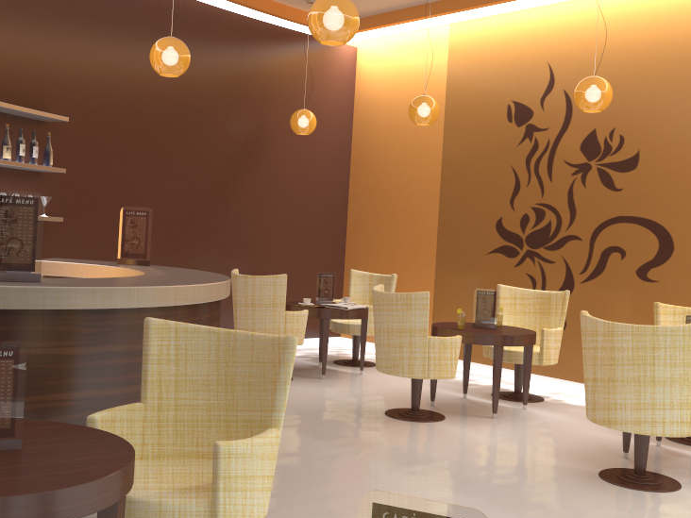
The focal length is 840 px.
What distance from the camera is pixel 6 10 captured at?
6.72 m

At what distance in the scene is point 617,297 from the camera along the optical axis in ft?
26.1

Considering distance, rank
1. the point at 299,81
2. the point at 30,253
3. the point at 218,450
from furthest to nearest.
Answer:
1. the point at 299,81
2. the point at 30,253
3. the point at 218,450

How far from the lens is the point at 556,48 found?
848 cm

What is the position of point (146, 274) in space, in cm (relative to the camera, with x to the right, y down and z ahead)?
(-118, 9, 496)

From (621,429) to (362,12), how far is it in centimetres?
629

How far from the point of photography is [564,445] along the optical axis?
6.01m

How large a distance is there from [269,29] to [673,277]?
5.16 metres

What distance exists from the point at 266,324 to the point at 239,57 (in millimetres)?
3361

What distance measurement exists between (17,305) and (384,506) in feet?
8.92

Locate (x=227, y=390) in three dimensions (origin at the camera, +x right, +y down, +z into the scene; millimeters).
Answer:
(-479, 534, 3411)

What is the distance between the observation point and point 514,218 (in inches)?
347

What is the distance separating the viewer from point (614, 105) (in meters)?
8.01

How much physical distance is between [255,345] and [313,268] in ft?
22.9

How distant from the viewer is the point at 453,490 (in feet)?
15.6

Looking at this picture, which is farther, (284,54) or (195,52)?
(284,54)

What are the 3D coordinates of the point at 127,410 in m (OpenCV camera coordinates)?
(-0.86, 0.60, 3.29)

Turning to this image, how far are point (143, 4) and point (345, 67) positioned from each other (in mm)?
3048

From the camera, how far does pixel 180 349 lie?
344 cm

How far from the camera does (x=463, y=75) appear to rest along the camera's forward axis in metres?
9.34

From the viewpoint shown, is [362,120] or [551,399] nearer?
[551,399]

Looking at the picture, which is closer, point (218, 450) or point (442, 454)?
point (218, 450)

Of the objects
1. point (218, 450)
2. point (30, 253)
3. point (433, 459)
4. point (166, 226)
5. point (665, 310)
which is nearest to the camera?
point (218, 450)
